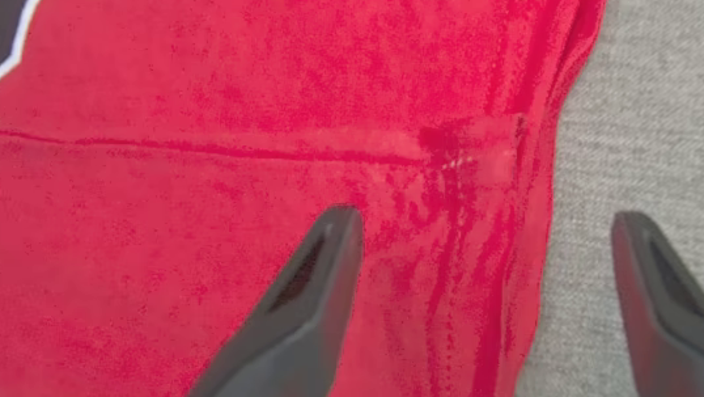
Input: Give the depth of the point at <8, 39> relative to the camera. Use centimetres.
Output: 19.2
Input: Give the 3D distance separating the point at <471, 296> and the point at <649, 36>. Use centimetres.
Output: 7.3
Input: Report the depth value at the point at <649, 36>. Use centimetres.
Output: 13.9
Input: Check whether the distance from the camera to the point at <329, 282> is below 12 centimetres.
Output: Yes.
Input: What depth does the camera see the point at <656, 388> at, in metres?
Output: 0.080
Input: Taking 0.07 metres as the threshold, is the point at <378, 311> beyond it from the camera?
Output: Yes.
